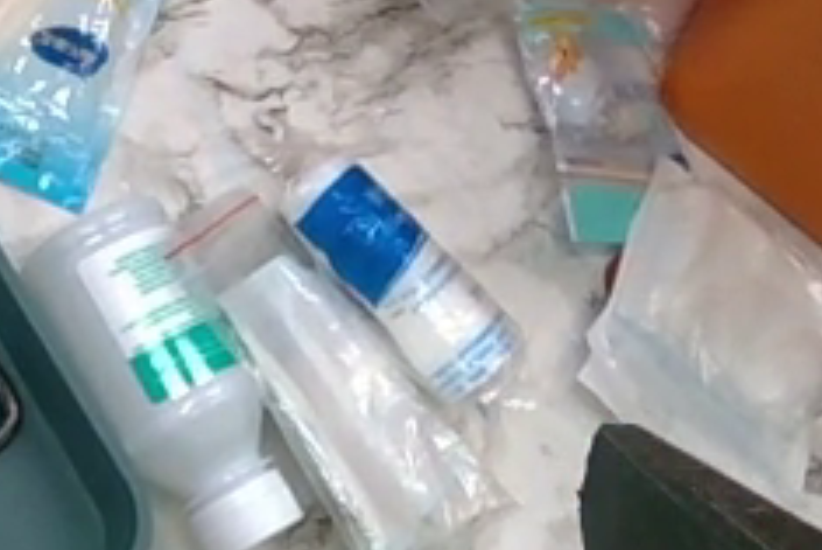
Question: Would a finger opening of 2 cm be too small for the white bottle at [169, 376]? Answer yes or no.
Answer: Yes

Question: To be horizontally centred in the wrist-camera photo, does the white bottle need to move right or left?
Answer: Right

